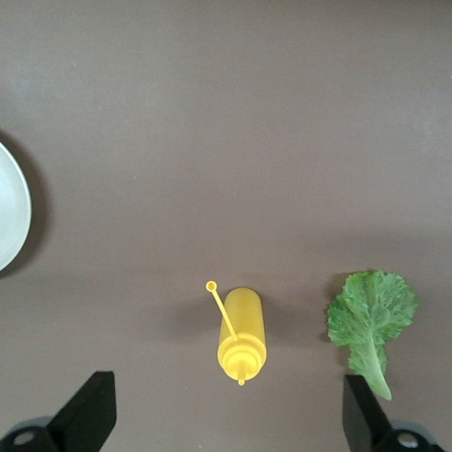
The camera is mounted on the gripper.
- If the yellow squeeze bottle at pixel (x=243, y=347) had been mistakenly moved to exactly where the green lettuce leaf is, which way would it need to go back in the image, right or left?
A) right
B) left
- B)
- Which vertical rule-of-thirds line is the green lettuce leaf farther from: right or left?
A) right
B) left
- B)
